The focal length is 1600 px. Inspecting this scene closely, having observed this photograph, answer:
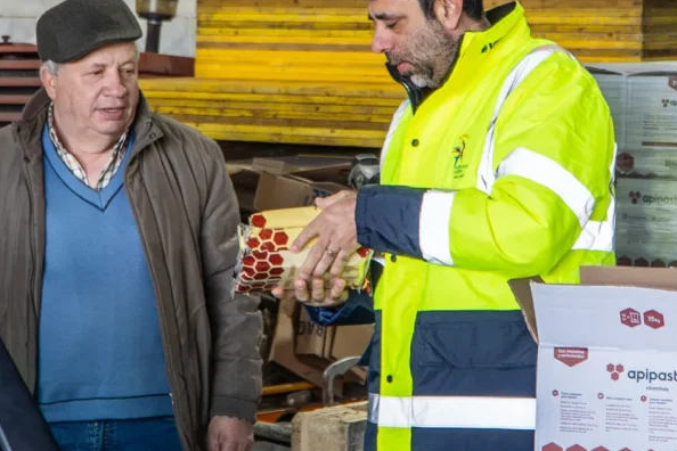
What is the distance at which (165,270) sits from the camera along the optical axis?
3417 mm

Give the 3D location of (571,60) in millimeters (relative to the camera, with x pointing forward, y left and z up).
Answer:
(2982, -431, 305)

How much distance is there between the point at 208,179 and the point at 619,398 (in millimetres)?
1144

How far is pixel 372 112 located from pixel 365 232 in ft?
12.5

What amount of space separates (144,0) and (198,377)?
5.13 metres

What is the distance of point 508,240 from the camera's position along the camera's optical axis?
9.14 ft

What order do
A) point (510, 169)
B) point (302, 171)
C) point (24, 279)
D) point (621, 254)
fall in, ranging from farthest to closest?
point (302, 171) → point (621, 254) → point (24, 279) → point (510, 169)

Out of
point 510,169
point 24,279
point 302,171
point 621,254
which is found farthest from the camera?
point 302,171

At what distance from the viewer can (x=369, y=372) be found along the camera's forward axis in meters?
3.13

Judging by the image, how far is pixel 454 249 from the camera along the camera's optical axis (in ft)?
9.22

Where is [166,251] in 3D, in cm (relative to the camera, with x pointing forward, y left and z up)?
(343, 37, -6)

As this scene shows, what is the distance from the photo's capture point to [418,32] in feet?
9.89

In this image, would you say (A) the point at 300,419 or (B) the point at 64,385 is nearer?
(B) the point at 64,385

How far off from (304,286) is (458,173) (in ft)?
1.29

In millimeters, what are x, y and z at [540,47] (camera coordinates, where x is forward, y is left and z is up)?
(3001, -377, 333)

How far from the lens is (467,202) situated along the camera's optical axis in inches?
111

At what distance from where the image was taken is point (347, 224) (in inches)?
117

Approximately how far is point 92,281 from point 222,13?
402cm

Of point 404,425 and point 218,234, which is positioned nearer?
point 404,425

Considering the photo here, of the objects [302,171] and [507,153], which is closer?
[507,153]

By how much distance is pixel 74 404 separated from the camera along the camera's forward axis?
11.1 ft

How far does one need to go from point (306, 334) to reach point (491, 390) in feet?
9.44

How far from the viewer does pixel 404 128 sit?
318 centimetres
